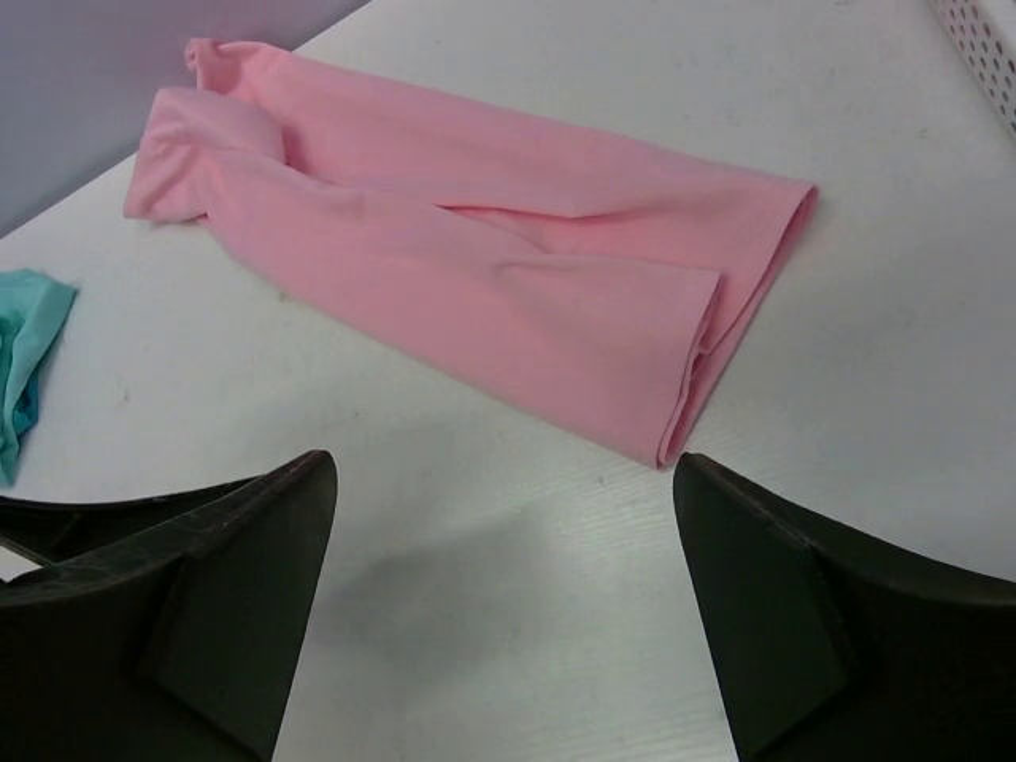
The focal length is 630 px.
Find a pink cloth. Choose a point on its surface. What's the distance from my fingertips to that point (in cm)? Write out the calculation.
Where the fingertips would meet: at (492, 457), depth ≈ 14.9 cm
Pink cloth: at (580, 270), depth ≈ 39.8 cm
Forward = object depth − fingertip depth = 39.8 − 14.9 = 24.9 cm
Right of the fingertips ≈ 5.1 cm
Down from the fingertips ≈ -8.8 cm
Total distance = √(forward² + right² + down²) = √(24.9² + 5.1² + (-8.8)²) = 26.9 cm
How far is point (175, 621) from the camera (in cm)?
8.0
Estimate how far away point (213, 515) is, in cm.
10.2
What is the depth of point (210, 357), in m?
0.53
